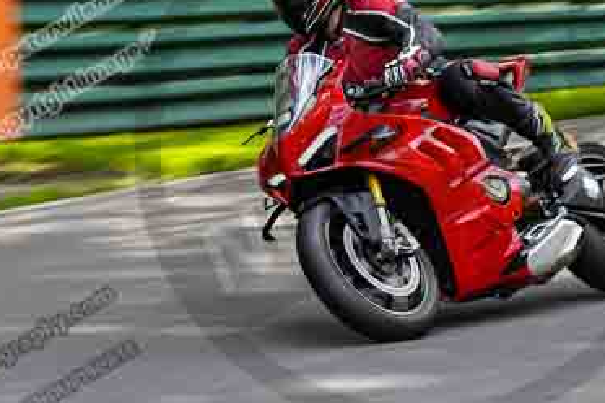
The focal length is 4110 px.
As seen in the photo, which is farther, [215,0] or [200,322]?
[215,0]

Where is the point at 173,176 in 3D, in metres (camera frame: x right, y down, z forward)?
(-0.86, -0.17, 27.32)

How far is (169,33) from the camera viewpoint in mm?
30713

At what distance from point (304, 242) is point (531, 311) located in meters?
2.41

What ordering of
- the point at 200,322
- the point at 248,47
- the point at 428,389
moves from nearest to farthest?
the point at 428,389, the point at 200,322, the point at 248,47

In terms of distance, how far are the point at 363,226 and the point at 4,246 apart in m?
6.16

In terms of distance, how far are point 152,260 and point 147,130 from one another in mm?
8736

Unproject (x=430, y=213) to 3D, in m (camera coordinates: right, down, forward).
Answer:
(0.53, 0.05, 17.07)

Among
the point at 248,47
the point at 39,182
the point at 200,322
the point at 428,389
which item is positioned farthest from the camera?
the point at 248,47

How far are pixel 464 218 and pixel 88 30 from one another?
1273 cm

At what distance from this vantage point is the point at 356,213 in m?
16.4

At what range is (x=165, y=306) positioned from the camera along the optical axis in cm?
1908

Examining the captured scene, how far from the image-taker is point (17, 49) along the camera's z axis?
2846 centimetres

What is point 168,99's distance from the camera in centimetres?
3020

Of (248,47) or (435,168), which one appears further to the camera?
(248,47)

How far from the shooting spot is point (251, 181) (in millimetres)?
26663

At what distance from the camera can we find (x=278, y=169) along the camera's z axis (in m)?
16.5

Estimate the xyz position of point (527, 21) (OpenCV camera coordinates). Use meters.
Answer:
(1.92, -1.53, 35.03)

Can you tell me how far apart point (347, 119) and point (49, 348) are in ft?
5.82

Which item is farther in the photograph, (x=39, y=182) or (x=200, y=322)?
(x=39, y=182)

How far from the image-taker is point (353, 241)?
53.9 feet

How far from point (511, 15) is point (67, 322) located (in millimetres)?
16768

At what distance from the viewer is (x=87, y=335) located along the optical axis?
17.8m
